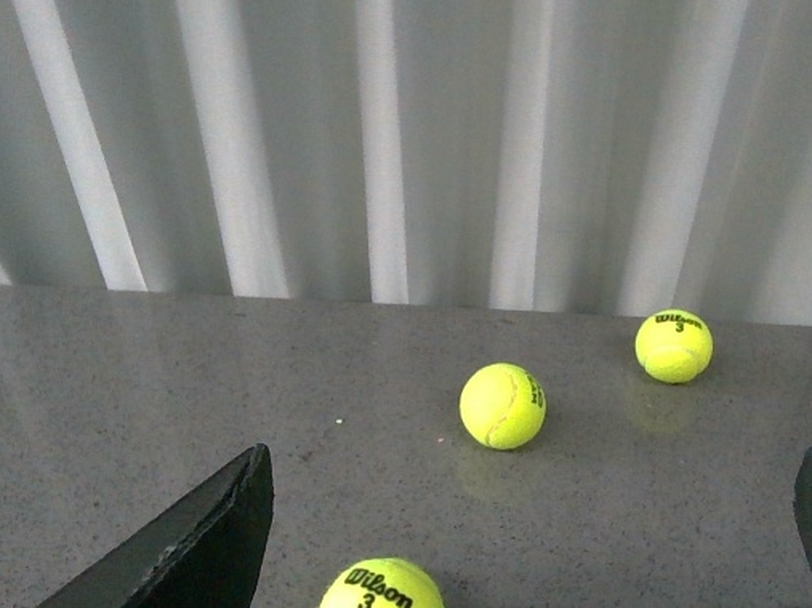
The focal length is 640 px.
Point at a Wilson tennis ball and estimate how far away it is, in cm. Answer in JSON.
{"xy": [675, 338], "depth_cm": 57.4}
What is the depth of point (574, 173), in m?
0.633
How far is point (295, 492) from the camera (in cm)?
45.9
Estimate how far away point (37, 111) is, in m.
0.618
